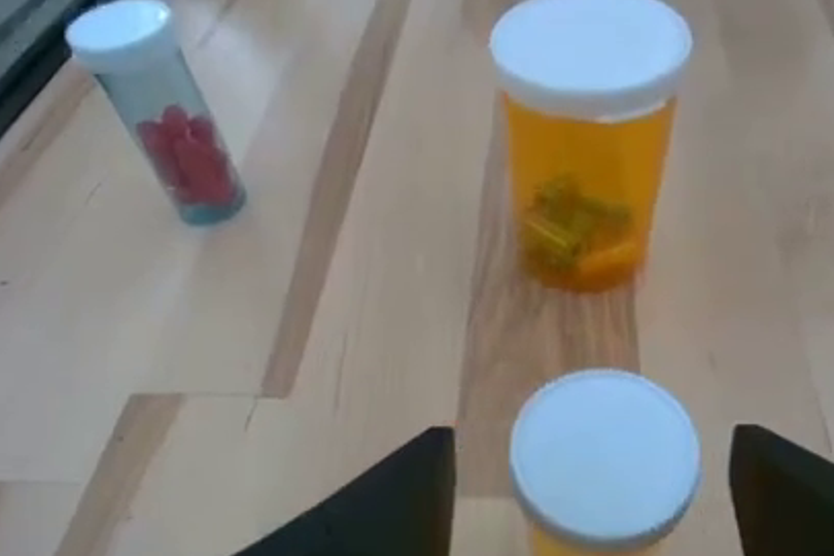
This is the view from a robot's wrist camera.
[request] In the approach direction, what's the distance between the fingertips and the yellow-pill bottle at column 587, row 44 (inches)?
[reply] 2.5 inches
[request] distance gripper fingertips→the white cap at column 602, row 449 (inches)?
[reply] 0.7 inches
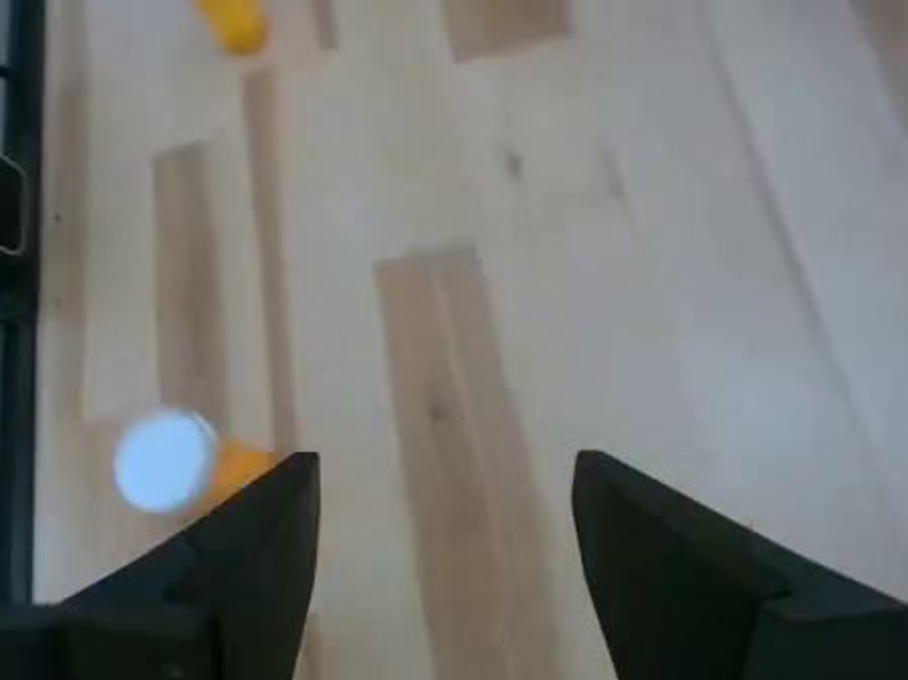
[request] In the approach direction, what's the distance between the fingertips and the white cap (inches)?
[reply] 2.1 inches
